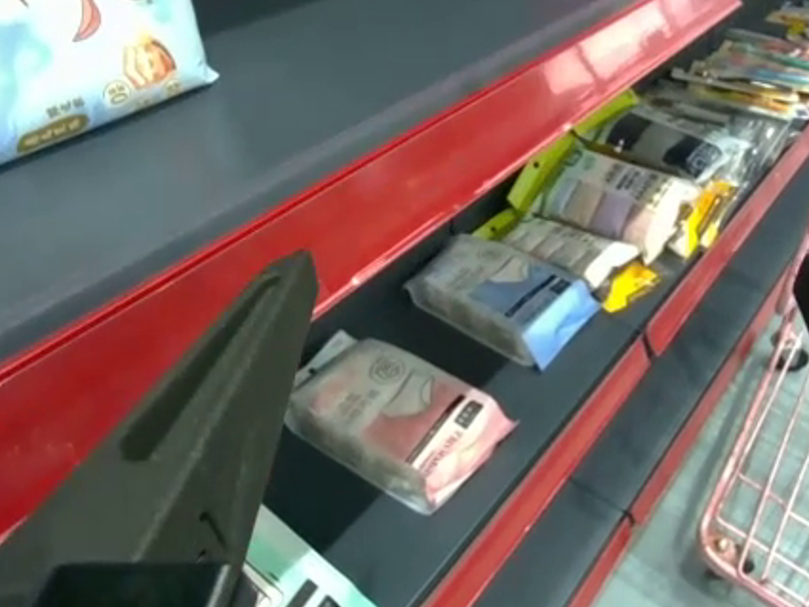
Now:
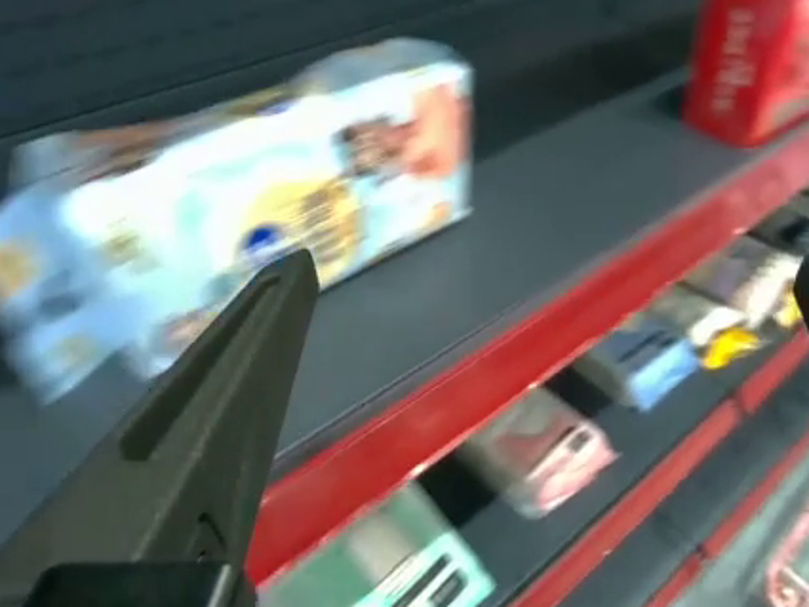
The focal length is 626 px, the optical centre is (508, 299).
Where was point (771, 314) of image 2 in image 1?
[669, 245]
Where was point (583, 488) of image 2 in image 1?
[481, 465]
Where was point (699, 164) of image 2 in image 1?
[550, 3]
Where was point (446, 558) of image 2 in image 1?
[309, 586]
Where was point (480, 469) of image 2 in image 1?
[356, 464]
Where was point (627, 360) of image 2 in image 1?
[517, 311]
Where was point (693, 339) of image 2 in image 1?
[588, 281]
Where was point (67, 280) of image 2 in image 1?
out of view
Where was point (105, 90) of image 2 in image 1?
out of view
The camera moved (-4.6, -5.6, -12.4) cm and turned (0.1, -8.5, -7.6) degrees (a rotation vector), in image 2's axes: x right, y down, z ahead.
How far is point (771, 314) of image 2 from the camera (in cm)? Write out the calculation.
In image 1: (669, 245)
Lens distortion: small
Corrected for the turn = (669, 245) rotated by (-0.1, 8.5, 7.6) degrees = (779, 273)
Disparity in y = 273 - 314 = -41 px
Pixels from centre = 273 - 299 = -26 px
Depth = (focal length * move down - pixels from centre * move ahead) / disparity = (626 * (-5.6) - (-26) * (-12.4)) / (-41) = (-3505.6 - 322.4) / (-41) = -3828 / (-41) = 93.4 cm
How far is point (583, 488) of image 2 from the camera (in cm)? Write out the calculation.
In image 1: (481, 465)
Lens distortion: small
Corrected for the turn = (481, 465) rotated by (-0.1, 8.5, 7.6) degrees = (552, 468)
Disparity in x = 552 - 583 = -31 px
Pixels from centre = 552 - 508 = 44 px
Depth = (focal length * move right - pixels from centre * move ahead) / disparity = (626 * (-4.6) - 44 * (-12.4)) / (-31) = (-2879.6 - (-545.6)) / (-31) = -2334 / (-31) = 75.3 cm
